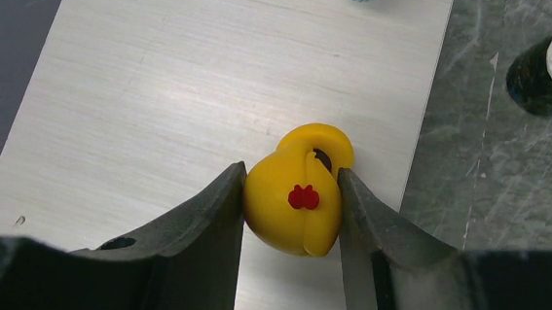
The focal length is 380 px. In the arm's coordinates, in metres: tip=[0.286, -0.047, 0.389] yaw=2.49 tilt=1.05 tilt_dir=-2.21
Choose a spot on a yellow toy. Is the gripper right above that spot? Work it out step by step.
Yellow toy: at (290, 193)
Where the gripper would land: (295, 173)
Gap right in the picture ≈ 0.000 m
Gap up in the picture ≈ -0.009 m
Picture right, in the arm's axes = (cos(yaw), sin(yaw)) = (cos(2.49), sin(2.49)) = (-0.795, 0.606)
Picture up, in the arm's axes = (-sin(yaw), cos(yaw)) = (-0.606, -0.795)
Move = gap right * picture right + gap up * picture up = 0.000 * (-0.795, 0.606) + (-0.009) * (-0.606, -0.795) = (0.005, 0.007) m
Goal = tip + move = (0.286, -0.047) + (0.005, 0.007) = (0.291, -0.040) m
Distance to move = sqrt(0.005^2 + 0.007^2) = 0.009 m
Lined up (within 0.02 m)? 0.009 < 0.02, so yes
